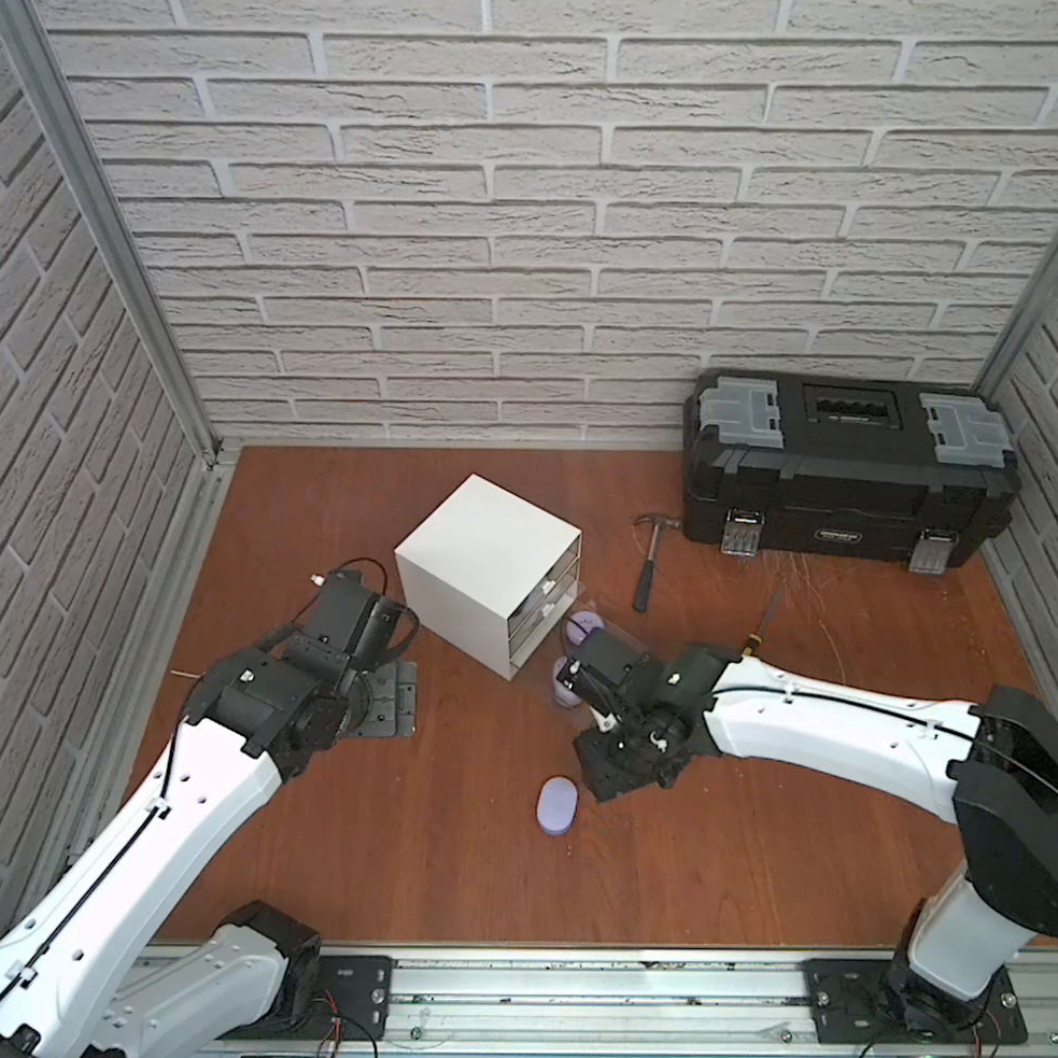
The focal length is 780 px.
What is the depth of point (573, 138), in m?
0.892
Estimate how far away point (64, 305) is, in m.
0.893
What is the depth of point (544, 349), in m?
1.123
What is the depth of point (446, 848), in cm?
85.0
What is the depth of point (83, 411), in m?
0.933
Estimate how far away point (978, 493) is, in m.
0.962
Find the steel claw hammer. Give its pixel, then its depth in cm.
(657, 522), 112.0 cm
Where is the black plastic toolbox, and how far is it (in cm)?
(779, 460), 98.0 cm
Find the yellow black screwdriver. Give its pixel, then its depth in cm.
(779, 579), 106.8 cm
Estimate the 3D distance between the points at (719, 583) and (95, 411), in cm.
83.0
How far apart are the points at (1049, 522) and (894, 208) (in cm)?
45.7
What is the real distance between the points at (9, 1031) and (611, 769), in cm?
49.4
